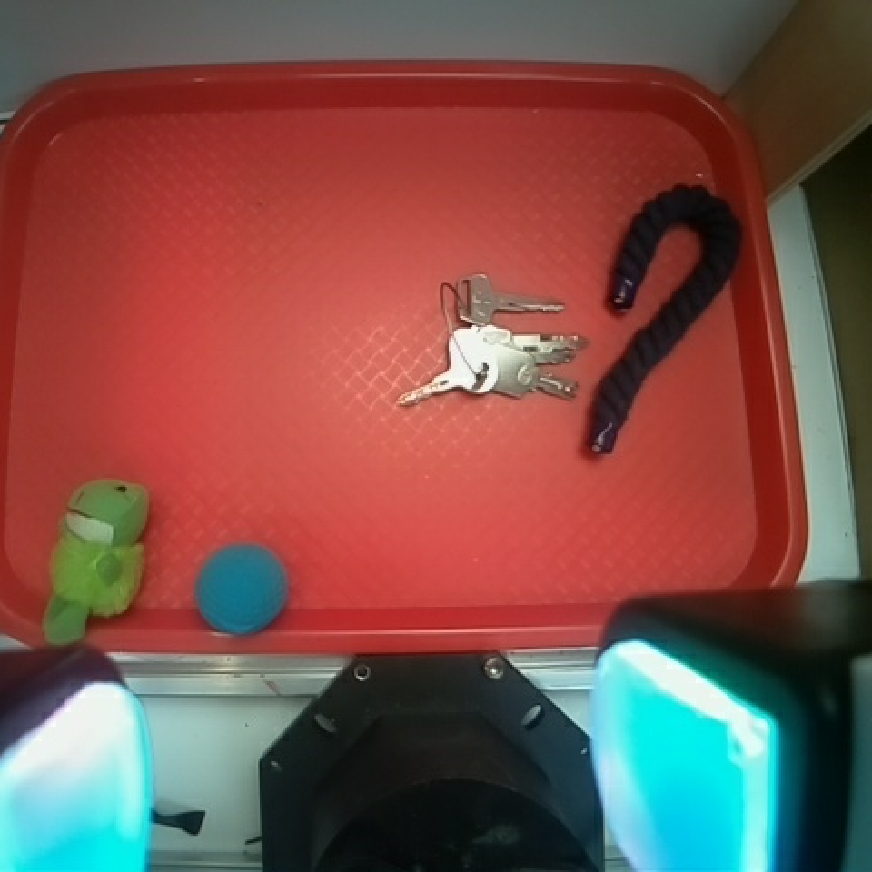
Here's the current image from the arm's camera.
<question>How wide does the green animal near (99,556) measure? In inches, please.</question>
<answer>~1.6 inches</answer>
<question>Does the blue knitted ball near (240,589) have a width larger than 0.8 inches?</question>
<answer>yes</answer>
<question>How far does the green animal near (99,556) extend at its longest? In inches, please.</question>
<answer>~2.5 inches</answer>
<question>Give me the depth of the green animal near (99,556). In inches, please.</question>
<answer>~10.4 inches</answer>
<question>Which one's further back, the tray near (222,271) or the blue knitted ball near (240,589)?</question>
<answer>the tray</answer>
